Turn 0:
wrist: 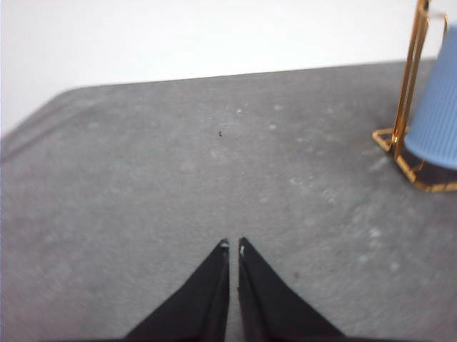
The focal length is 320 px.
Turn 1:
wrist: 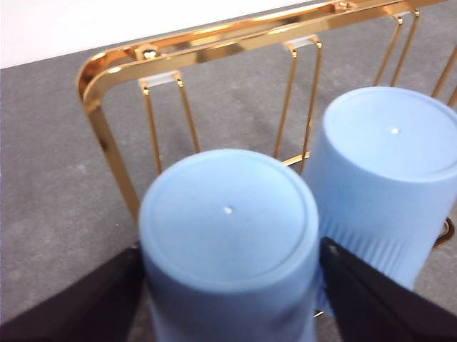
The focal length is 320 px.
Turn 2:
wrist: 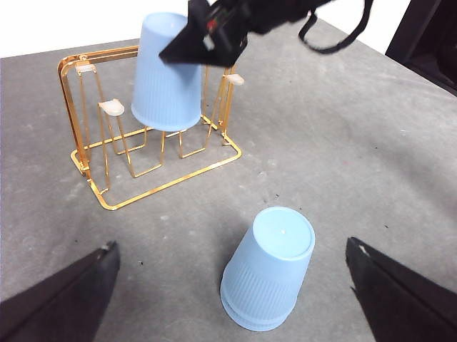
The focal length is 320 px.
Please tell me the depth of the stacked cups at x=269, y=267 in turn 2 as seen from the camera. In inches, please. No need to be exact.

11 inches

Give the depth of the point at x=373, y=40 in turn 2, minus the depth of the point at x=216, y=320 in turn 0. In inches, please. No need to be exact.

51 inches

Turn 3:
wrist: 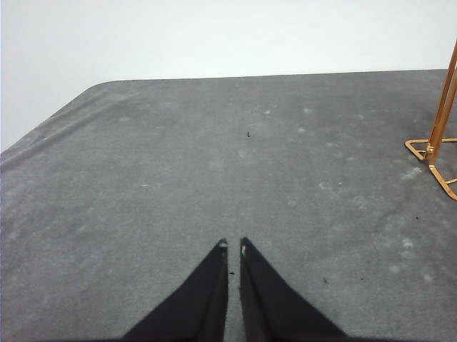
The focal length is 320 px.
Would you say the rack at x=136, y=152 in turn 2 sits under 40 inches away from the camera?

Yes

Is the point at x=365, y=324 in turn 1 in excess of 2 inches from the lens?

Yes

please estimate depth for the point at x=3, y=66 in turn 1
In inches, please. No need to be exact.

17 inches

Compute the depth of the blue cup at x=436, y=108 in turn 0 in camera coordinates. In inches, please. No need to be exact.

11 inches

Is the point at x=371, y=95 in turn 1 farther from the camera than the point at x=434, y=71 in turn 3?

No

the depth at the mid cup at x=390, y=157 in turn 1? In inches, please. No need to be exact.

5 inches

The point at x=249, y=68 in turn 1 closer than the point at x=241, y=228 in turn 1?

No

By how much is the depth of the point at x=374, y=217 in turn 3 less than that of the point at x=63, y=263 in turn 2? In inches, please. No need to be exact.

2 inches

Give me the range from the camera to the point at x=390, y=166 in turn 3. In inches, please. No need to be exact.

15 inches

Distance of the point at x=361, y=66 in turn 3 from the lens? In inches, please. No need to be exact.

27 inches

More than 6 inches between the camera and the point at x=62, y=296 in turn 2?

No

